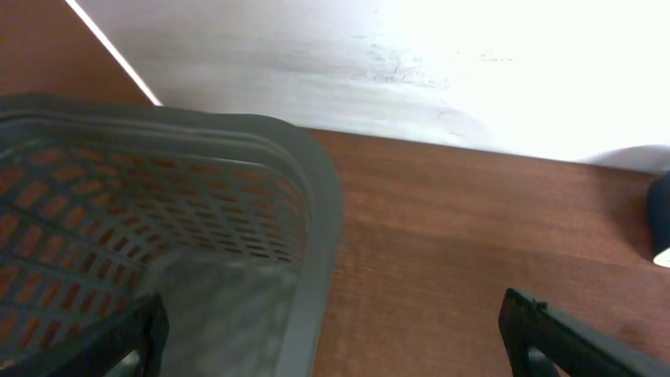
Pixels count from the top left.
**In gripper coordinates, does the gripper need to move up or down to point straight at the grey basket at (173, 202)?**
Go down.

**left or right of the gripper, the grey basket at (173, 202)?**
That's left.

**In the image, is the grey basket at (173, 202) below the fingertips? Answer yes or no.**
No.

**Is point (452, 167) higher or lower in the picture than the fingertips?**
In the picture, point (452, 167) appears higher than the fingertips.

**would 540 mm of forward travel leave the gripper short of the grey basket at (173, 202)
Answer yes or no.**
no

